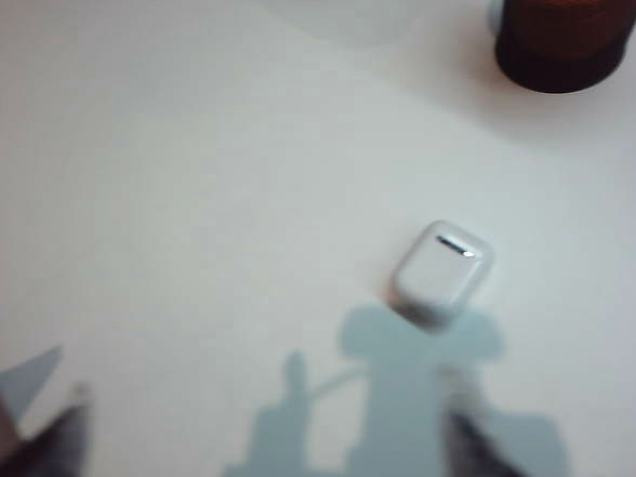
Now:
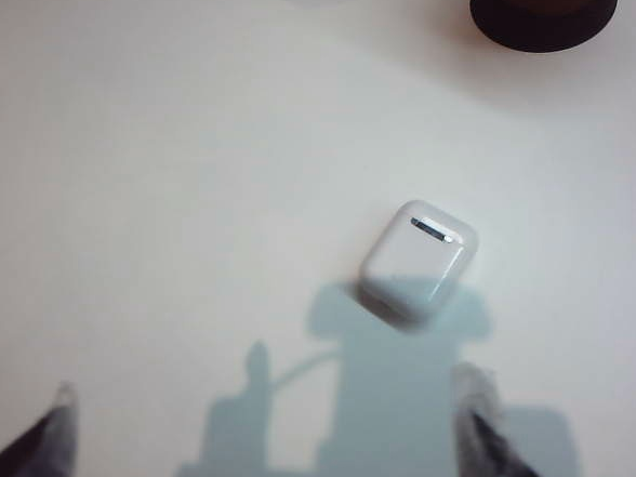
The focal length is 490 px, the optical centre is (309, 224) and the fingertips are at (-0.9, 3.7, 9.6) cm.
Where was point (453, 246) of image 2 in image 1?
[472, 259]
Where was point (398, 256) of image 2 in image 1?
[424, 268]
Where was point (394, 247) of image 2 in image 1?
[421, 260]
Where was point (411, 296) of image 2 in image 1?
[435, 303]
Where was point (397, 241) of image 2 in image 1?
[424, 255]
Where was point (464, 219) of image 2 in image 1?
[483, 236]
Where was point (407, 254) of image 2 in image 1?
[432, 266]
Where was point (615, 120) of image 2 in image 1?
[621, 154]
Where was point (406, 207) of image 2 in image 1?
[432, 226]
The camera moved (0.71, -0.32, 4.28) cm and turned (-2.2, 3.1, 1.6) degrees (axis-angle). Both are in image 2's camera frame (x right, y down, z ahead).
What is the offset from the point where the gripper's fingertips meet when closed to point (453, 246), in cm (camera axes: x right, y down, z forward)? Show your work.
Match in image 1: (472, 259)
Lens distortion: small
Corrected for the turn = (472, 259) rotated by (2.2, -3.1, -1.6) degrees = (443, 236)
Disparity in x = 443 - 453 = -10 px
Pixels from centre = 443 - 309 = 134 px
Depth = (focal length * move right - pixels from centre * move ahead) / disparity = (490 * 0.71 - 134 * 4.28) / (-10) = (347.9 - 573.52) / (-10) = -225.62 / (-10) = 22.6 cm
Right of the camera = (x - centre x) * depth / focal length = (453 - 309) * 22.6 / 490 = 6.6 cm
Down from the camera = (y - centre y) * depth / focal length = (246 - 224) * 22.6 / 490 = 1.0 cm
Offset = (right, down, depth) - fingertips = (6.6, 1.0, 22.6) - (-0.9, 3.7, 9.6) = (7.5, -2.7, 13.0) cm
Between the fingers? no
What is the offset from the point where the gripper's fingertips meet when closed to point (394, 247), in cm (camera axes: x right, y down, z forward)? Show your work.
Match in image 1: (421, 260)
Lens distortion: small
Corrected for the turn = (421, 260) rotated by (2.2, -3.1, -1.6) degrees = (394, 238)
Disparity in y = 238 - 247 = -9 px, too small to triangulate
Depth ≈ 23.8 cm
Right of the camera = (x - centre x) * depth / focal length = (394 - 309) * 23.8 / 490 = 4.1 cm
Down from the camera = (y - centre y) * depth / focal length = (247 - 224) * 23.8 / 490 = 1.1 cm
Offset = (right, down, depth) - fingertips = (4.1, 1.1, 23.8) - (-0.9, 3.7, 9.6) = (5.0, -2.6, 14.2) cm
Between the fingers? no
